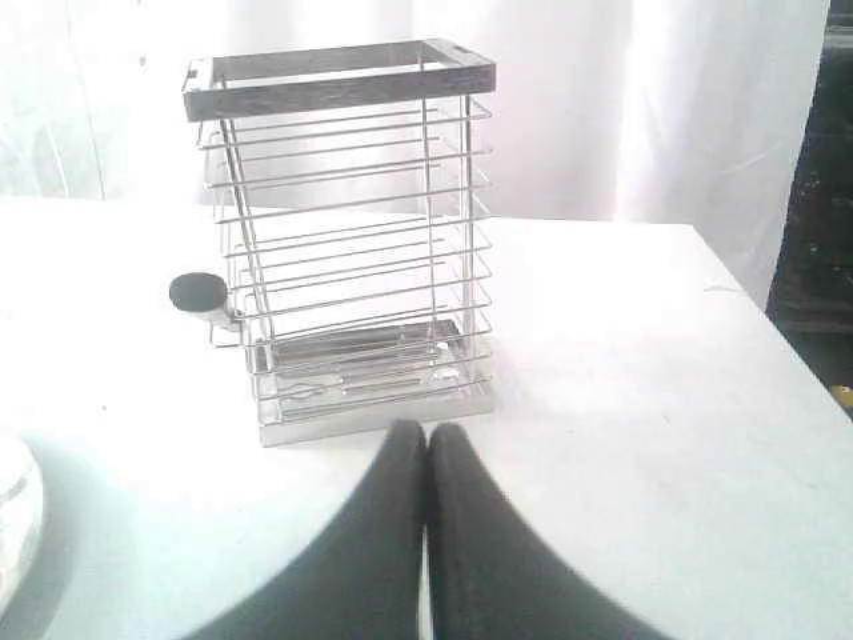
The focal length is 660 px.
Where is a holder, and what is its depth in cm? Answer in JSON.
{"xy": [349, 240], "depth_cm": 65.8}
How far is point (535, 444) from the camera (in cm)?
39.2
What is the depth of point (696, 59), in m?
0.654
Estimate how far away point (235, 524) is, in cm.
34.3
